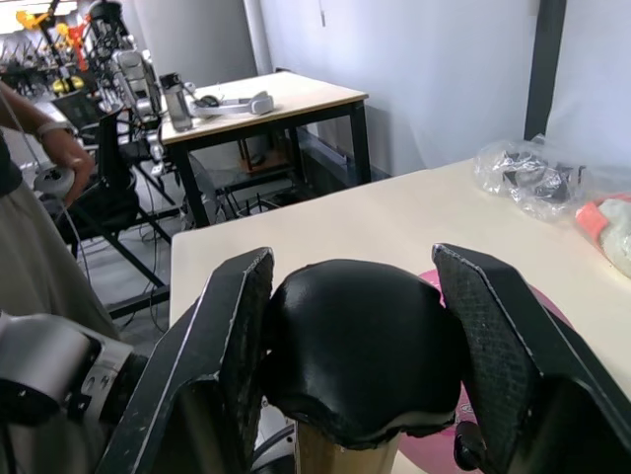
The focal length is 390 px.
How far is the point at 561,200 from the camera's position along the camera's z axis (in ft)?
2.109

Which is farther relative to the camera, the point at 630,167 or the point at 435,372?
the point at 630,167

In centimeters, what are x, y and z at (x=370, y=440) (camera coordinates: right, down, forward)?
(0.9, 3.3, 6.2)

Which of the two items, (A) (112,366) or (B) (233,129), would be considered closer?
(A) (112,366)

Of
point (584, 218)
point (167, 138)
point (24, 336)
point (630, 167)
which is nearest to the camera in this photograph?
point (24, 336)

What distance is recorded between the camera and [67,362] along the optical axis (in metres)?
0.299

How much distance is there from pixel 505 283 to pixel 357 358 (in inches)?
1.18

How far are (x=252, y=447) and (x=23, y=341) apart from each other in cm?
31.2

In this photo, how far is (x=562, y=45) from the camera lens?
0.829 meters

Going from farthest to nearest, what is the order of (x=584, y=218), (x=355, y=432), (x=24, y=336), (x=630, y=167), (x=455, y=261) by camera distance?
(x=630, y=167)
(x=584, y=218)
(x=24, y=336)
(x=455, y=261)
(x=355, y=432)

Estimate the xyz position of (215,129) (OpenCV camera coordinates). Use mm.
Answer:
(-375, -397, 1443)

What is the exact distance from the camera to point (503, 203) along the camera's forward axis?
0.726 meters

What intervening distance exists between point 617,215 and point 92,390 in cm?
67.2

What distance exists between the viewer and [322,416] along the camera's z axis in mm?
65

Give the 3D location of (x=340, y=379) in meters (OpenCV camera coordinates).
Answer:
(0.004, 0.025, 0.067)

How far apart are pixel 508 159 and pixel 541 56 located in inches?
12.87

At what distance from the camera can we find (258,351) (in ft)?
0.252

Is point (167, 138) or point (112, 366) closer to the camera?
point (112, 366)

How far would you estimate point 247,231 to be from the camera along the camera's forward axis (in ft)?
2.555

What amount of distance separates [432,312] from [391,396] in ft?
0.072

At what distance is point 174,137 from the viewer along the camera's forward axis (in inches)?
55.32

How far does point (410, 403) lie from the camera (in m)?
0.067
